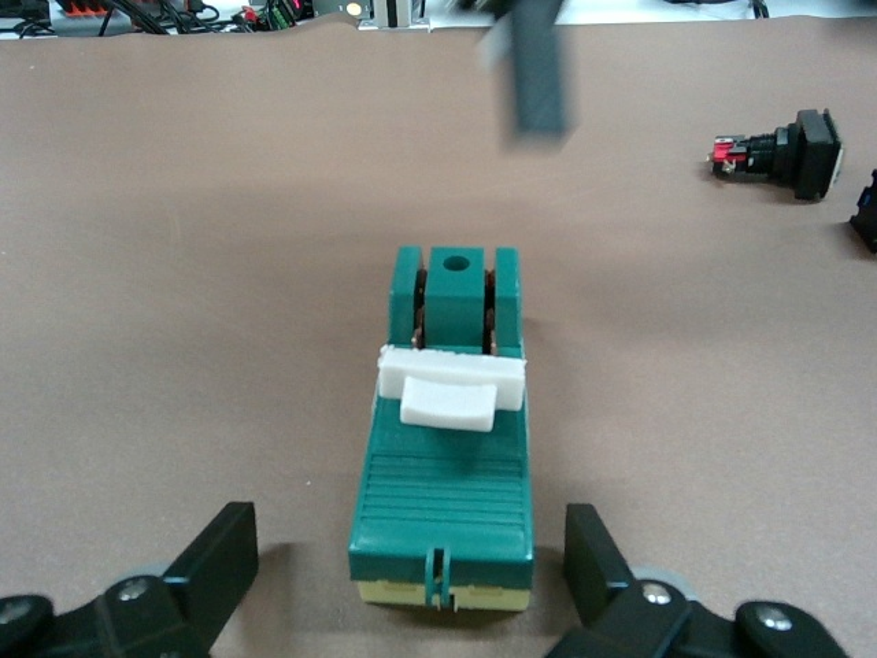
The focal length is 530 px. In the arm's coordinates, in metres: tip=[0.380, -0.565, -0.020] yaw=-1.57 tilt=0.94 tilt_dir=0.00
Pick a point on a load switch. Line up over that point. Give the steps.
Load switch: at (441, 473)
Spot straight below the gripper: (409, 535)
Offset right in the picture ≈ 0.011 m
Offset up in the picture ≈ -0.005 m (measured in the arm's xy plane; from this camera angle, the point appears above the landing spot)
Picture right, in the arm's axes = (cos(yaw), sin(yaw)) = (cos(-1.57), sin(-1.57)) = (0.001, -1.000)
Picture up, in the arm's axes = (-sin(yaw), cos(yaw)) = (1.000, 0.001)
Move = offset right × picture right + offset up × picture up = 0.011 × (0.001, -1.000) + (-0.005) × (1.000, 0.001) = (-0.005, -0.011) m
New position = tip + move = (0.380, -0.565) + (-0.005, -0.011) = (0.375, -0.576) m
Length of the move = √((-0.005)² + (-0.011)²) = 0.012 m
Lined up already (within 0.02 m)? 0.012 < 0.02, so yes
